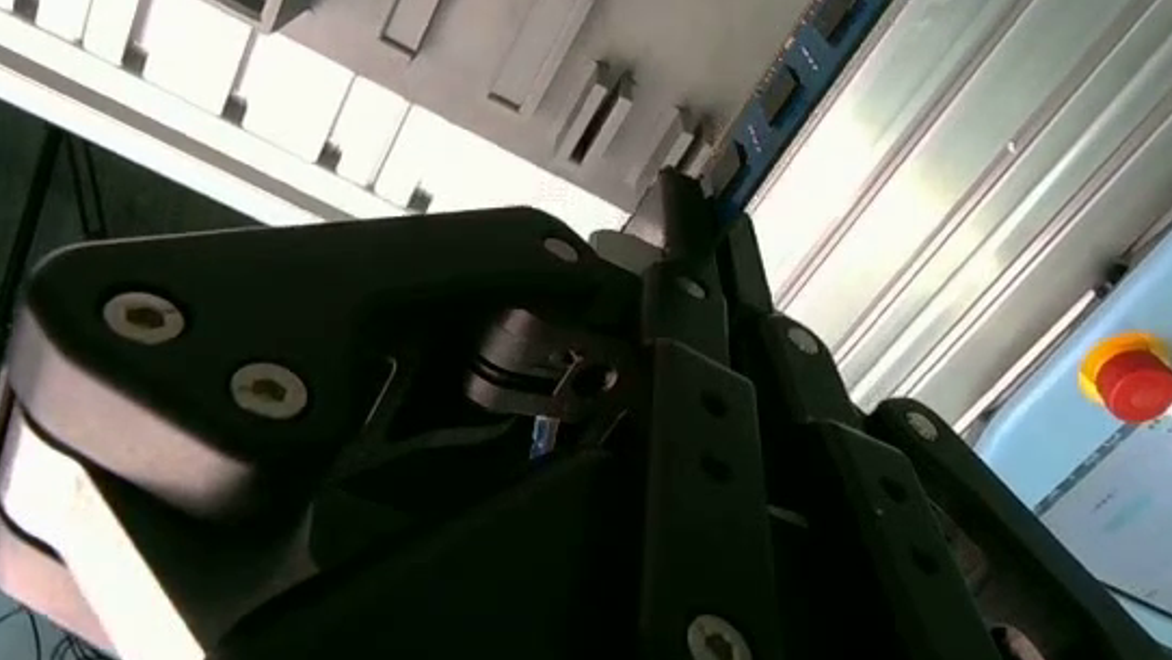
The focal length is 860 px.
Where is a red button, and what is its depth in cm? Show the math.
Position in the image: (1138, 388)
Edge pixels: (1111, 360), (1163, 412)
Apparent size = sqrt((1163 - 1111)^2 + (412 - 360)^2) = 74 px
Real size: about 2.9 cm
Distance = focal length * real size / apparent size = 860 * 2.9 / 74 = 33.7 cm
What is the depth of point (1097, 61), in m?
0.326
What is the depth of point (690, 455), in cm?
8.7
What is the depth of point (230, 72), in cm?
32.9
